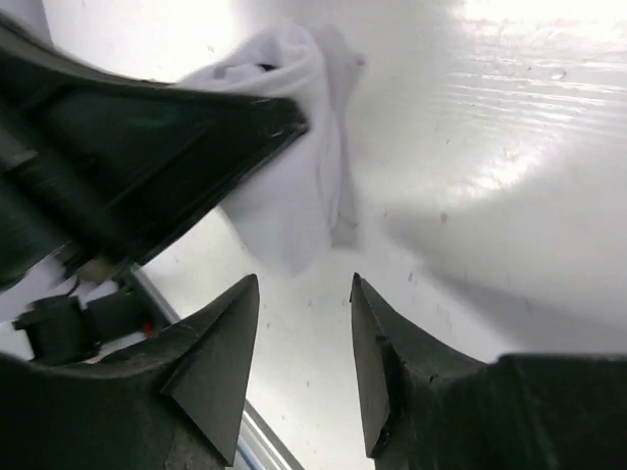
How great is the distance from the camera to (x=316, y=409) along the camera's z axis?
0.263m

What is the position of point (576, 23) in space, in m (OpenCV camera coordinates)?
(0.068, -0.055, 0.102)

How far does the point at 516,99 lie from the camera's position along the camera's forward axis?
0.119 m

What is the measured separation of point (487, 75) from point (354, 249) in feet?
0.315

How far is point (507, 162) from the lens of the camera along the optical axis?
0.413ft

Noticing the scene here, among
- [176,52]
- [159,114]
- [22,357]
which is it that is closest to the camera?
[159,114]

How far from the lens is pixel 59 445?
4.3 cm

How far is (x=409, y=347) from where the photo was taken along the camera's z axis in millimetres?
84

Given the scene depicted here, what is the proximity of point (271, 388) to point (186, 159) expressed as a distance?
21.6cm

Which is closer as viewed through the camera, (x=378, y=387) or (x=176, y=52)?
(x=378, y=387)

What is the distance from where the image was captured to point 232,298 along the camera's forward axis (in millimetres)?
117

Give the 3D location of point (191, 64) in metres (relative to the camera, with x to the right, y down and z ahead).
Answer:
(-0.083, -0.115, 0.271)

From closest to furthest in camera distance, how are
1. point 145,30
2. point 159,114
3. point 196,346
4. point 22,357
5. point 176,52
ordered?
point 196,346
point 159,114
point 176,52
point 145,30
point 22,357

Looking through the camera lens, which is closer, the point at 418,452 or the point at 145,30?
the point at 418,452

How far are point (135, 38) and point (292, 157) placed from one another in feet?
0.845

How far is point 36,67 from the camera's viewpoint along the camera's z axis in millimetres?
126

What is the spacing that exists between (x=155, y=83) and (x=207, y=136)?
0.086 feet

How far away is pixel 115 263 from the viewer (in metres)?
0.142

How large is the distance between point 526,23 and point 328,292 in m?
0.149

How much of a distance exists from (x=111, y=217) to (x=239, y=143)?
0.175ft

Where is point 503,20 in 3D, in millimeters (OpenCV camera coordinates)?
(56, -63, 116)

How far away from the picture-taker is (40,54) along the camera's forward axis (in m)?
0.131

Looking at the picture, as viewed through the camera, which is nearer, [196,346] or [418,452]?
[418,452]
